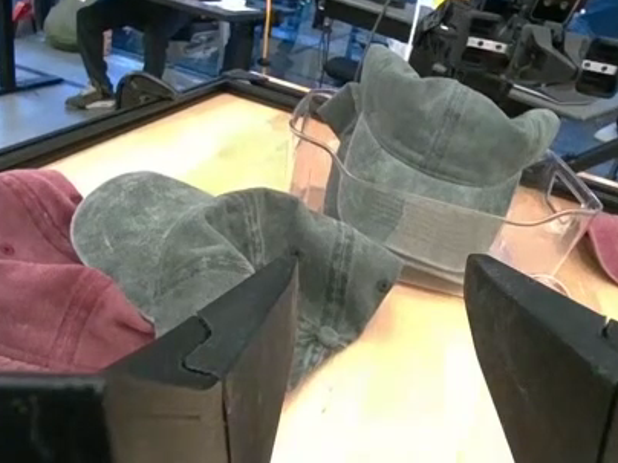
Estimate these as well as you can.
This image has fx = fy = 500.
[INFO] forward reach from the jaw tips to the grey-green hat: 15.1 cm
[INFO] the grey-green hat L/R of the gripper: left
